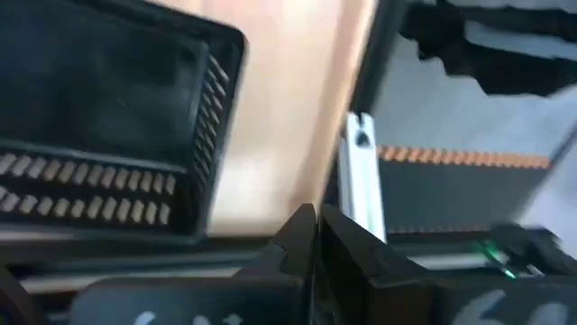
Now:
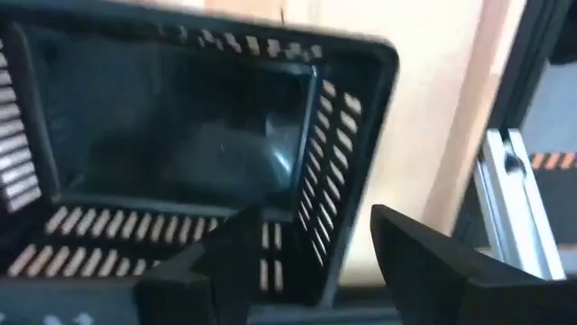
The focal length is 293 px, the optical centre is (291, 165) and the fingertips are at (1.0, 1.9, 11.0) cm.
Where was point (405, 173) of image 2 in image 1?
[285, 140]
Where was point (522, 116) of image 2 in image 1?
[373, 104]
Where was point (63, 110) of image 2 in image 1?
out of view
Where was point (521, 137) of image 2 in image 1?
[372, 120]
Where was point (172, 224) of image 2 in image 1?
[81, 169]
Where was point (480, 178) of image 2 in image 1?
[341, 149]
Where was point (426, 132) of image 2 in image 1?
[301, 107]
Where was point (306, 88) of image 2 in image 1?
[198, 59]
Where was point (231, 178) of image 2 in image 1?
[136, 133]
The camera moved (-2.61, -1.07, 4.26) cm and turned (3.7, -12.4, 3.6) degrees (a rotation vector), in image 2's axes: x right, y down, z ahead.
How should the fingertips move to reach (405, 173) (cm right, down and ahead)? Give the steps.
Same point in image 1: (285, 140)
Lens distortion: small
With the camera's turn undone = (285, 140) rotated by (-3.7, 12.4, -3.6) degrees = (348, 157)
Shift in x = 348 - 405 = -57 px
Pixels from centre = 348 - 291 = 57 px
Depth = (focal length × move right - pixels from centre × move ahead) / shift = (293 × (-2.61) - 57 × 4.26) / (-57) = (-764.73 - 242.82) / (-57) = -1007.55 / (-57) = 17.7 cm
Right of the camera = (x - centre x) × depth / focal length = (405 - 291) × 17.7 / 293 = 6.9 cm
Down from the camera = (y - centre y) × depth / focal length = (173 - 165) × 17.7 / 293 = 0.5 cm
From the fingertips = (right, down, depth) - fingertips = (6.9, 0.5, 17.7) - (1.0, 1.9, 11.0) = (5.9, -1.4, 6.7) cm
Between the fingers? no
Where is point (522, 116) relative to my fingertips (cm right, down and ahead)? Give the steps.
Same point in image 1: (373, 104)
Lens distortion: small
With the camera's turn undone = (373, 104) rotated by (-3.7, 12.4, -3.6) degrees = (442, 112)
Shift in x = 442 - 522 = -80 px
Pixels from centre = 442 - 291 = 151 px
Depth = (focal length × move right - pixels from centre × move ahead) / shift = (293 × (-2.61) - 151 × 4.26) / (-80) = (-764.73 - 643.26) / (-80) = -1407.99 / (-80) = 17.6 cm
Right of the camera ≈ 14.1 cm
Down from the camera ≈ -3.0 cm
From the fingertips = (right, down, depth) - fingertips = (14.1, -3.0, 17.6) - (1.0, 1.9, 11.0) = (13.1, -4.9, 6.6) cm
Between the fingers? no
